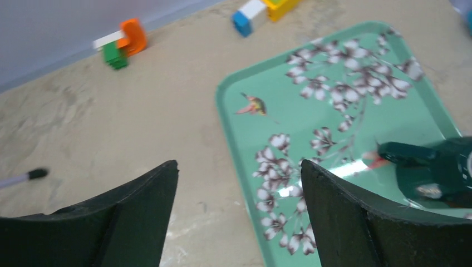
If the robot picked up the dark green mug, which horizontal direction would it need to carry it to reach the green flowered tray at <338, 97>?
left
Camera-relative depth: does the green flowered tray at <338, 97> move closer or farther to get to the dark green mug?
closer
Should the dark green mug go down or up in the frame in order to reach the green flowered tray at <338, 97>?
up
